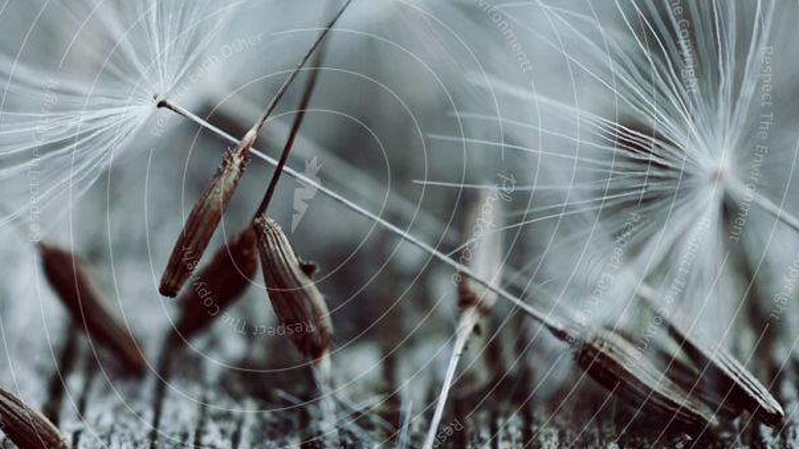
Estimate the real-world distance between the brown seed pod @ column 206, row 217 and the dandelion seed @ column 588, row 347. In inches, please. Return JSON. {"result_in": 0.3}
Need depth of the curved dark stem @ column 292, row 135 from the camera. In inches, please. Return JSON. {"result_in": 1.1}
